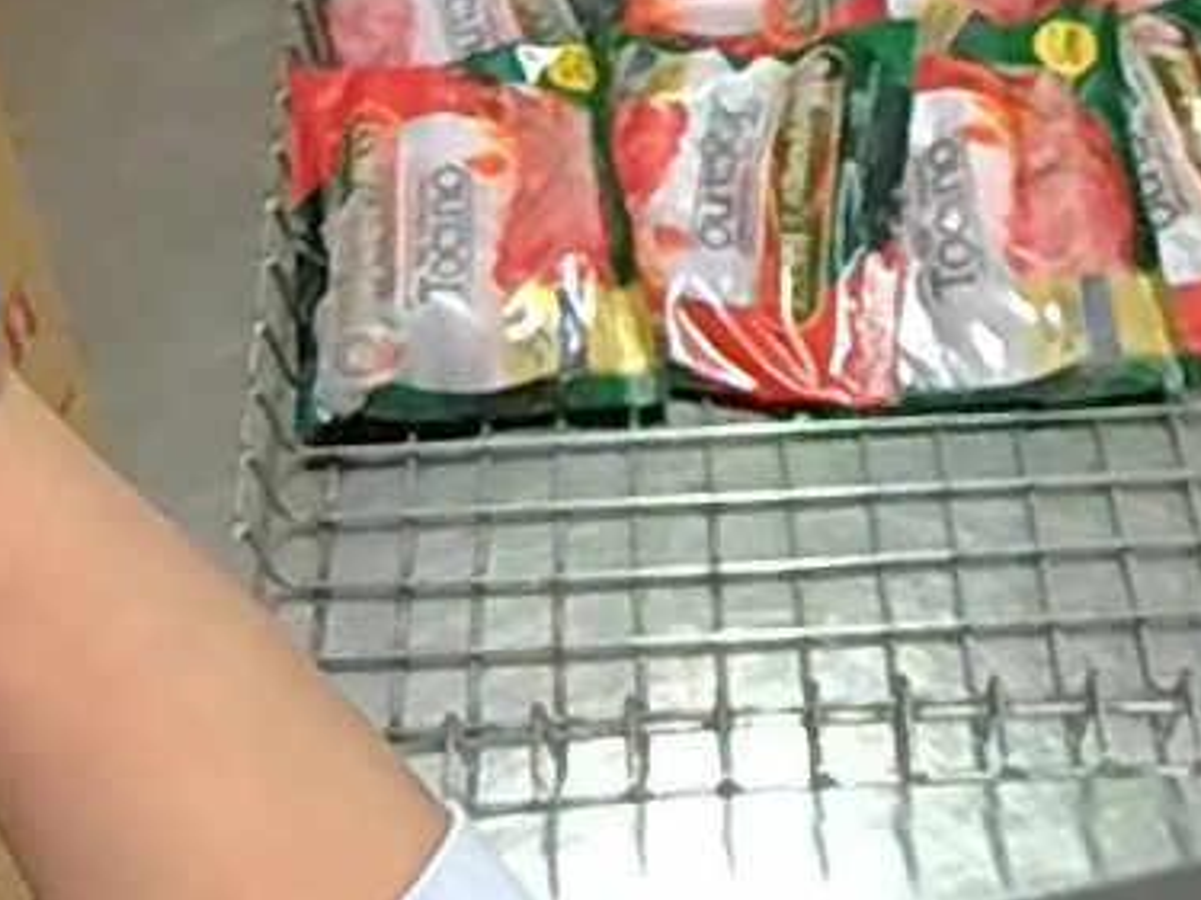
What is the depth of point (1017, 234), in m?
0.653
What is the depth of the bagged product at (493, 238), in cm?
69.5
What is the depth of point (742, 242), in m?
0.670
